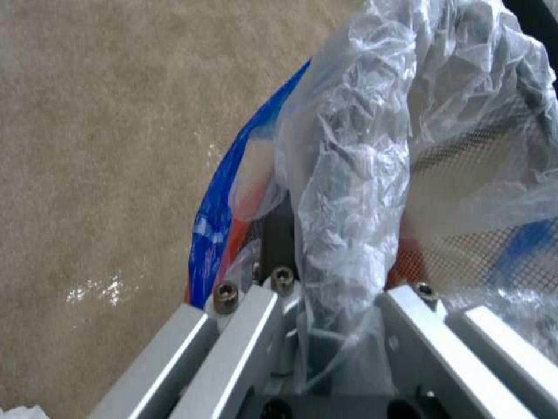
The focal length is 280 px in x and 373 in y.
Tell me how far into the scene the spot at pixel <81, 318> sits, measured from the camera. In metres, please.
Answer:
0.391 m.
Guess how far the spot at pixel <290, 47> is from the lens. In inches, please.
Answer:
That's 32.7 in.
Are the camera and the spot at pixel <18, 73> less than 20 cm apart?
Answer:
No.
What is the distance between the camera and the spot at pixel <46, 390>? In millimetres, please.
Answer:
About 352 mm.
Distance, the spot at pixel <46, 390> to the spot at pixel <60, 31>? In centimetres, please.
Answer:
Just about 45.5 cm.
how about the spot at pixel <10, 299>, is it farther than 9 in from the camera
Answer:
Yes.
